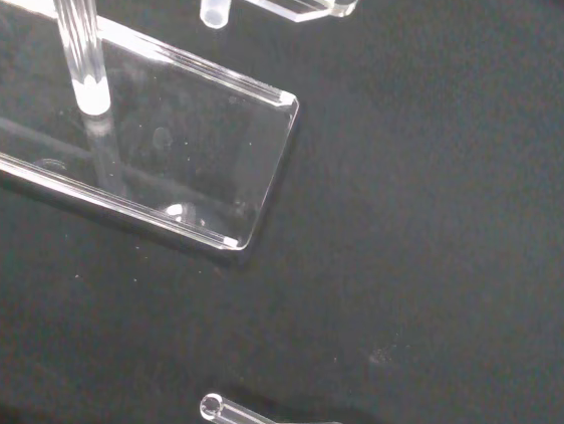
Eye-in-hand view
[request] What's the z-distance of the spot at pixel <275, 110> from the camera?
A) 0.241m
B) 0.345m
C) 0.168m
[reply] B
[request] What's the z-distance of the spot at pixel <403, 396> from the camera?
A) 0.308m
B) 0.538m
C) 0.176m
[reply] A
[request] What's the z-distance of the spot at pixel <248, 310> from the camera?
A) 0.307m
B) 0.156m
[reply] A
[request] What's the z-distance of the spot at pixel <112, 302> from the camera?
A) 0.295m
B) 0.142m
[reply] A
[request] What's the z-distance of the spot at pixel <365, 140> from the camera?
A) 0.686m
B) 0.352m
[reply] B
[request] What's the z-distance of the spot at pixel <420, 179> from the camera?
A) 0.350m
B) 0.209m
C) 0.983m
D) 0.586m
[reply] A
